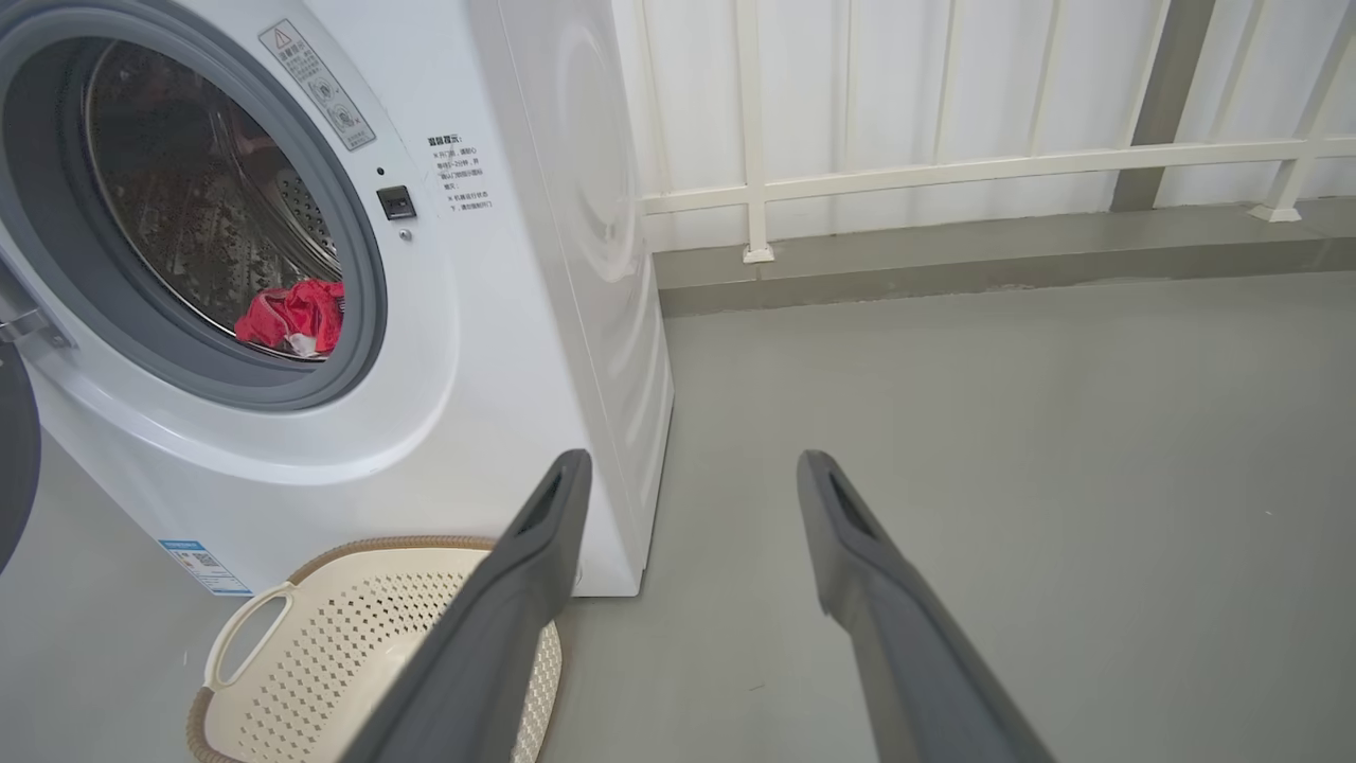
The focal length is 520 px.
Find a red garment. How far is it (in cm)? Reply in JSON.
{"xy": [289, 311], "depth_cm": 54.2}
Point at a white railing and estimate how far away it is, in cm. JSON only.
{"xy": [1113, 160], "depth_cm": 117.0}
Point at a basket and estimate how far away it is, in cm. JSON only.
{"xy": [280, 713], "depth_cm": 51.6}
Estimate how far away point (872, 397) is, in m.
0.925
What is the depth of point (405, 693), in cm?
6.1
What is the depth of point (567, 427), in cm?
46.7
